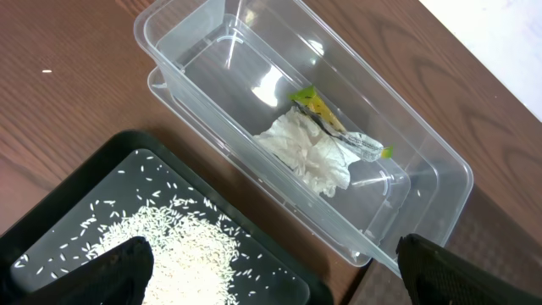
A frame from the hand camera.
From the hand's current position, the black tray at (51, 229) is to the left.
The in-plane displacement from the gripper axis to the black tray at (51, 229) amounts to 0.206 metres left and 0.103 metres down.
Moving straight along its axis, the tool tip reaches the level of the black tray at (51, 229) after 0.125 metres.
